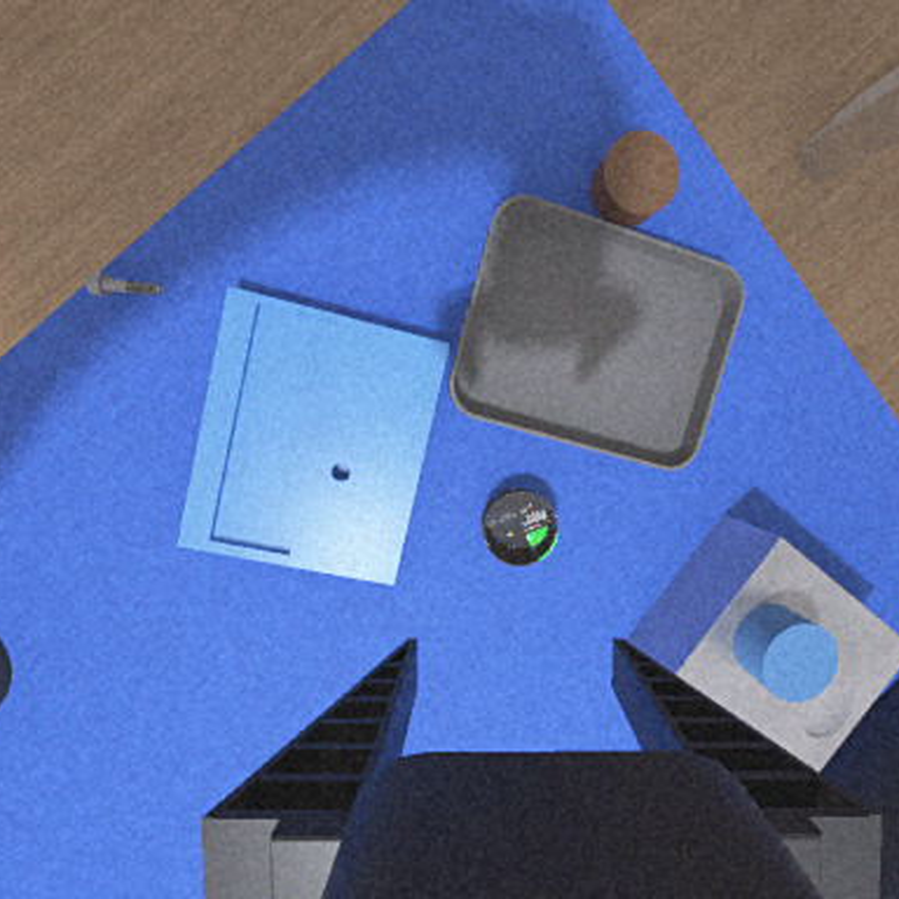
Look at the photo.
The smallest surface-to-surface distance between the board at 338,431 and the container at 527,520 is 2.1 in.
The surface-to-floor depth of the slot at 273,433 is 0.3 in.
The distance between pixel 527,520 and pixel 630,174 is 10.3 in.
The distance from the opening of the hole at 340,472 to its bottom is 0.6 in.
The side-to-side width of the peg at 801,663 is 2.2 in.
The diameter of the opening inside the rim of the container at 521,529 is 2.1 in.
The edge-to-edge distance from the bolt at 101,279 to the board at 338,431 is 1.8 in.
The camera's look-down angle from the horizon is 83°.
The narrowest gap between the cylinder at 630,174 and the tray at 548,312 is 0.4 in.
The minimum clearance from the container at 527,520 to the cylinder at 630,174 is 8.3 in.
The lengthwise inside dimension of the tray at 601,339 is 7.6 in.
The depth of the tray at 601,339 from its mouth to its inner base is 0.9 in.
